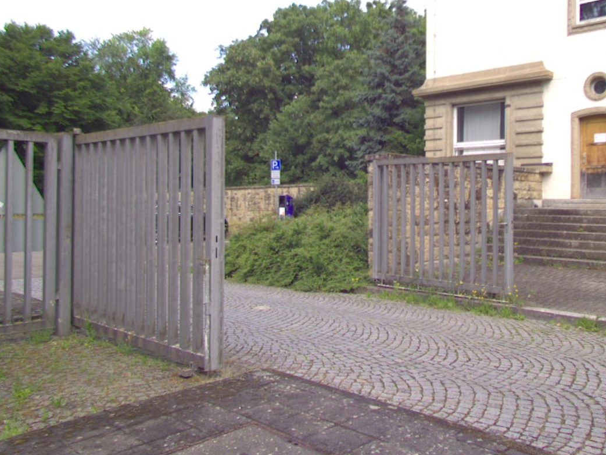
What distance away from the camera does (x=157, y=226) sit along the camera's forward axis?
5.46 metres

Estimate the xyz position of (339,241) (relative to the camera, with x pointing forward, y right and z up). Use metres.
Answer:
(11.44, 0.73, -0.26)

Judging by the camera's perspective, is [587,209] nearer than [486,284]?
No

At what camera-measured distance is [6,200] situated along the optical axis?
6300mm

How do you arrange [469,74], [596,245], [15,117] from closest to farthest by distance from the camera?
[596,245] → [469,74] → [15,117]

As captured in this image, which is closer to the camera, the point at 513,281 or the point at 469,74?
the point at 513,281

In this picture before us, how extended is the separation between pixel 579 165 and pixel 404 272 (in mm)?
7358

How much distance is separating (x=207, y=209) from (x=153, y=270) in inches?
45.2

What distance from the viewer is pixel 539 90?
15020 mm

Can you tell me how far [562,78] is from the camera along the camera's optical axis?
14582mm

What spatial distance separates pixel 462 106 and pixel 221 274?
894cm

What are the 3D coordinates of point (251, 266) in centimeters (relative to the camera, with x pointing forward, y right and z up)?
(1239, -106, -78)

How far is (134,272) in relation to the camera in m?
5.99

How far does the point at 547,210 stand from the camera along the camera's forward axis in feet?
43.4

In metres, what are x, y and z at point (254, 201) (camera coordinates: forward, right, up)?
(29.22, -2.38, 1.28)

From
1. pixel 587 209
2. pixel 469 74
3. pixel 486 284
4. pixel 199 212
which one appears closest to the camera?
pixel 199 212

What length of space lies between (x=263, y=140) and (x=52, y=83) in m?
18.1

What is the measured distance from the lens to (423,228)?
444 inches

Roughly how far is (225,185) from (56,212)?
267cm

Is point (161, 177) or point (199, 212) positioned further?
point (161, 177)

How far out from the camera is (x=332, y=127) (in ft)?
129

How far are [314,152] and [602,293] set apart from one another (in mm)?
31109

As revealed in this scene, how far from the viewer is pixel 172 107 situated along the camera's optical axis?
69983 mm
